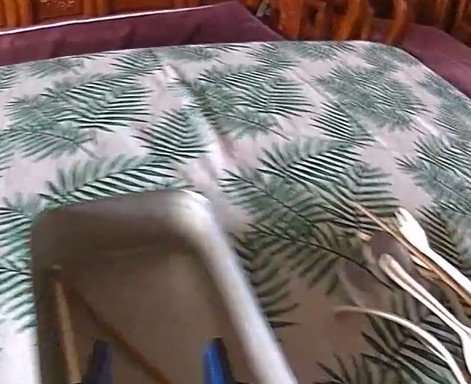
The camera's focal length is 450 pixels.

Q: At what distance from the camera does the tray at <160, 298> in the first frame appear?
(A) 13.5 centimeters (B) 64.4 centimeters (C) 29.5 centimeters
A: (C)
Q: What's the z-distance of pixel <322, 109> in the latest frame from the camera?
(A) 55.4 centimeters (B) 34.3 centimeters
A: (A)
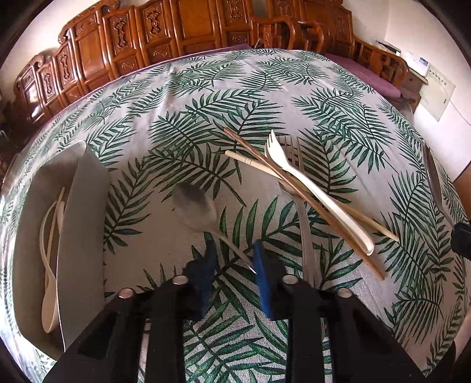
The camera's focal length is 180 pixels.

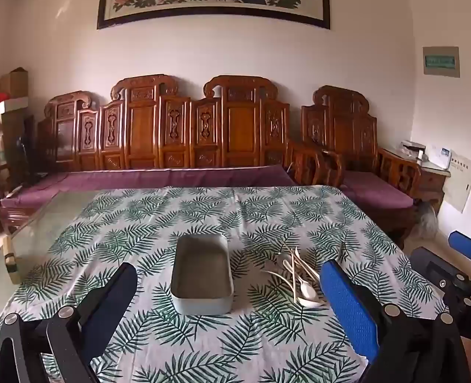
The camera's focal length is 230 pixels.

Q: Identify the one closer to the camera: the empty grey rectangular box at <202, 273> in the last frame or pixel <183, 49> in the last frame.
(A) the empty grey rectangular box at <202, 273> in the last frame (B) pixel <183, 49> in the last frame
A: (A)
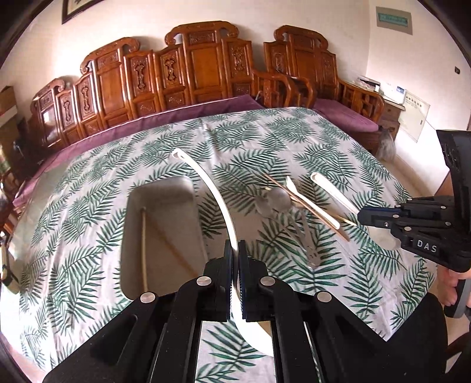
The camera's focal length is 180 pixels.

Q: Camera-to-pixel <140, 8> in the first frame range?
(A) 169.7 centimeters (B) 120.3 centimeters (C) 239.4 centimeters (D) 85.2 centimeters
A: (B)
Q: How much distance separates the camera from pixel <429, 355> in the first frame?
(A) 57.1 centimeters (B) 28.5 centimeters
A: (B)
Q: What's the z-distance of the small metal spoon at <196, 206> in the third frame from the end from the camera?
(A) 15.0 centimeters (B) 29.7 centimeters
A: (A)
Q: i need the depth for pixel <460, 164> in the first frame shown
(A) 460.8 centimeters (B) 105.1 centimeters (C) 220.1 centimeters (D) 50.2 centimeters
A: (D)
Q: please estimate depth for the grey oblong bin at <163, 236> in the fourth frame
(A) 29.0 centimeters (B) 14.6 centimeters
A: (A)
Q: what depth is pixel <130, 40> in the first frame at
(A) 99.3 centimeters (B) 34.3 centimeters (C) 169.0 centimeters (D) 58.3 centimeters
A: (A)
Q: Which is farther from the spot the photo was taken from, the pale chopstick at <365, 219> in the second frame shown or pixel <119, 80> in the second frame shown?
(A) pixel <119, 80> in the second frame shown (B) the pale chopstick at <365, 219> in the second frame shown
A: (A)
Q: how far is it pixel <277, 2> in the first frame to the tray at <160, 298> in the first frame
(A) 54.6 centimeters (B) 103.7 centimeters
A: (B)
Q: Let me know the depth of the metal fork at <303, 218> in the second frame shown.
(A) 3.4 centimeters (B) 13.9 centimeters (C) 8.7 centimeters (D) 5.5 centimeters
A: (B)
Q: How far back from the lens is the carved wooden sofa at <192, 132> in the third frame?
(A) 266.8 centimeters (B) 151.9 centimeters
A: (B)
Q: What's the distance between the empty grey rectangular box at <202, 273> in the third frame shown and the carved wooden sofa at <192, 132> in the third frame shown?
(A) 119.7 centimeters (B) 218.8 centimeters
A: (A)
